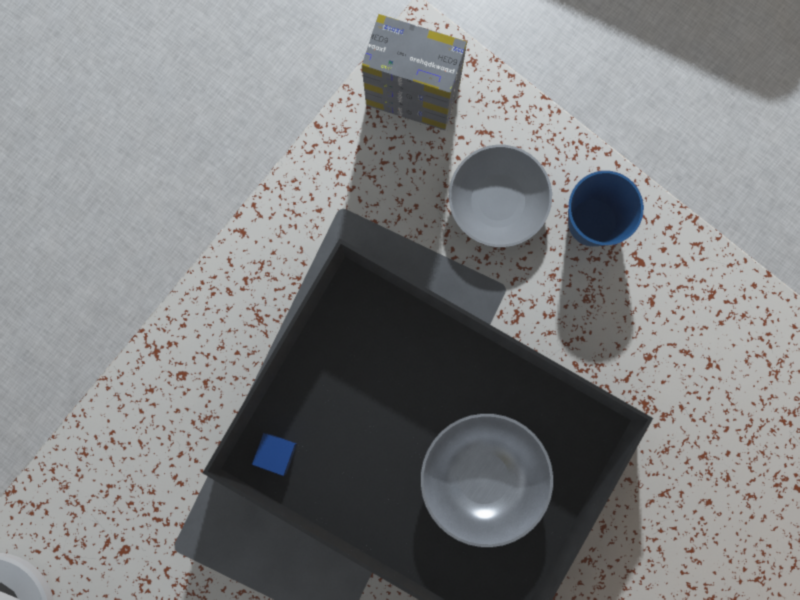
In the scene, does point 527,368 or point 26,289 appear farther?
point 26,289

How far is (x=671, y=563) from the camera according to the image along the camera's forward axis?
1.656 m

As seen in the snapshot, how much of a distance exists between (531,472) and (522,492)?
0.027m

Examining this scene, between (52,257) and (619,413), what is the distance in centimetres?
109.0

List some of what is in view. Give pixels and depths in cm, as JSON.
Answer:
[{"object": "cup", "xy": [604, 209], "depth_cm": 169.1}]

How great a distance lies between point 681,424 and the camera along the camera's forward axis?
65.80 inches

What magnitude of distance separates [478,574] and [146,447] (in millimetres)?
419

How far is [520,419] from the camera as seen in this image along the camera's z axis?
5.476 ft

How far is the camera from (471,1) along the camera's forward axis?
2.376 metres

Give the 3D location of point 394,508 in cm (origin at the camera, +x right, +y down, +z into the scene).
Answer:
(-0.6, 24.5, 166.0)

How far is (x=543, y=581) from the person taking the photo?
1.633 meters

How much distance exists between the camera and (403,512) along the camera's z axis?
165.9cm

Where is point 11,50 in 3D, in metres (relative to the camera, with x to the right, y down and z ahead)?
(-0.653, -0.419, 2.369)

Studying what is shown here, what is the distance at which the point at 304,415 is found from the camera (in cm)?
167.0

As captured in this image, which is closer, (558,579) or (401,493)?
(558,579)

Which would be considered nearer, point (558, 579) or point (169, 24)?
point (558, 579)

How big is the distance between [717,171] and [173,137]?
2.981ft

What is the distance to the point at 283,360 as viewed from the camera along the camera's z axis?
5.467 ft
